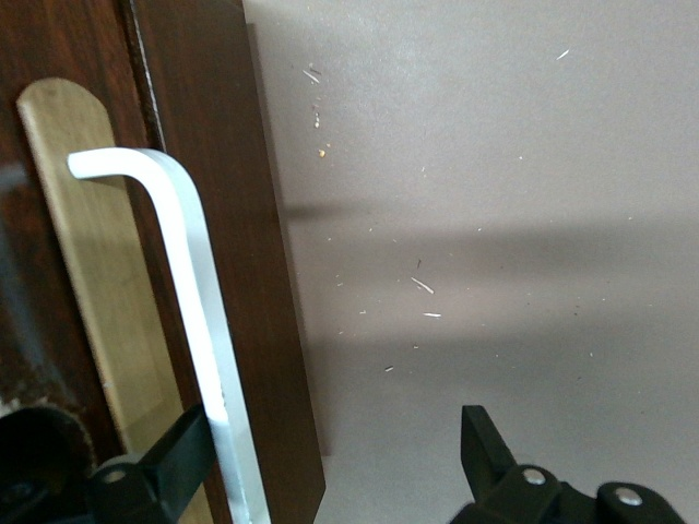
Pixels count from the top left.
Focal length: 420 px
What distance separates the surface at [355, 357] from the handle @ [200, 300] in centimetres? Leave out the unit. -> 18.1
